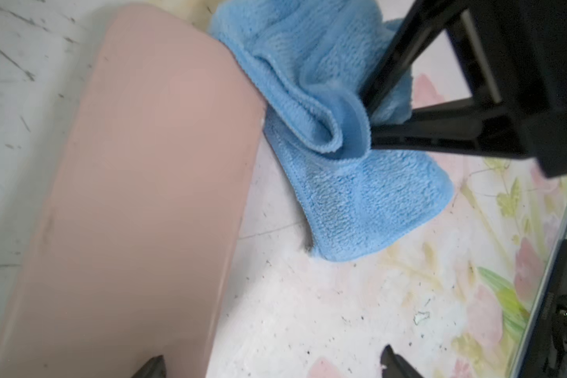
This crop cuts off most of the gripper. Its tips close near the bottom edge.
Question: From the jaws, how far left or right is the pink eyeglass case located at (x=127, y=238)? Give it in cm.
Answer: Close to 5.4 cm to the left.

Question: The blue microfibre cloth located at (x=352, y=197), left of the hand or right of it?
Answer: Right.

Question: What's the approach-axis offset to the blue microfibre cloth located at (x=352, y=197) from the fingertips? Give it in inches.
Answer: 2.9 in ahead.

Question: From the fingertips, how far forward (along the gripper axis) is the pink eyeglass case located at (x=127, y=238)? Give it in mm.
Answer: It's 22 mm.

